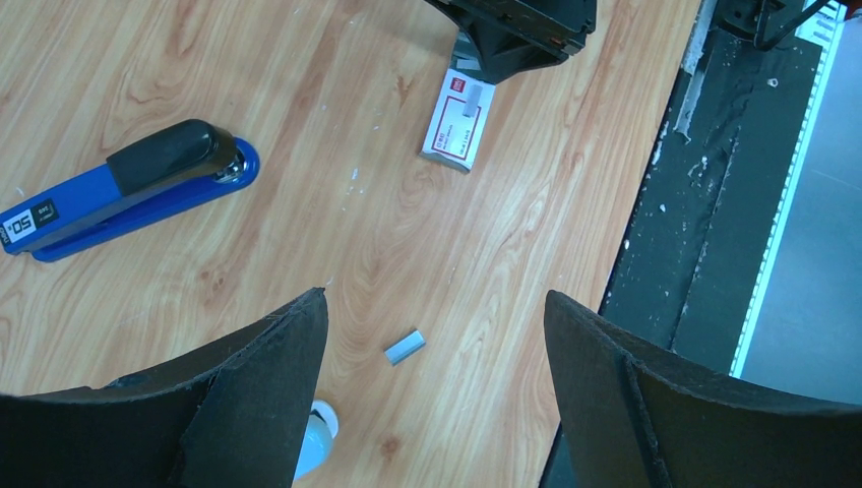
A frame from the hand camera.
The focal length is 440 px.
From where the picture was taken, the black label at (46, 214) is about 25.4 cm away.
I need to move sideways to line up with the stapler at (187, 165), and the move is 14.3 cm to the left.
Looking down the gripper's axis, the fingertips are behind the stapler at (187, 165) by 11.3 cm.
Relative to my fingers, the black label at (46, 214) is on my left.
